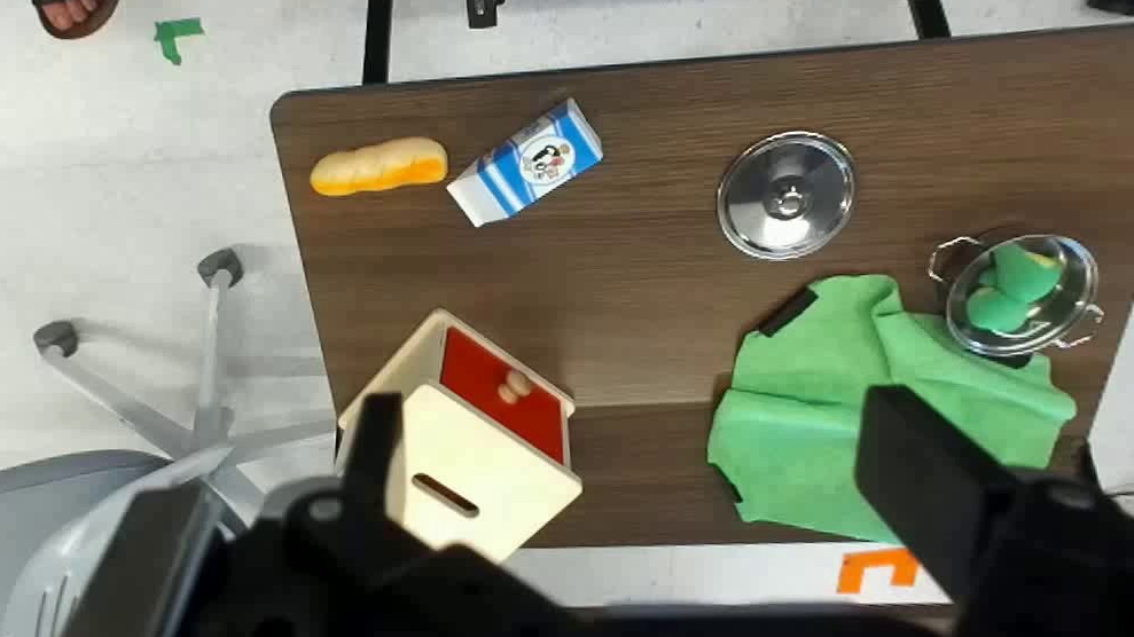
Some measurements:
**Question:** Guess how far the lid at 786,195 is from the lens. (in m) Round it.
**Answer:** 0.61 m.

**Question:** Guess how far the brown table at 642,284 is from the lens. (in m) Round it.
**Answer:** 0.65 m.

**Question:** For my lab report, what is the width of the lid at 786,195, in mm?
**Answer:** It measures about 97 mm.

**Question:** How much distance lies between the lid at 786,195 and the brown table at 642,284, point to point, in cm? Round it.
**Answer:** Close to 12 cm.

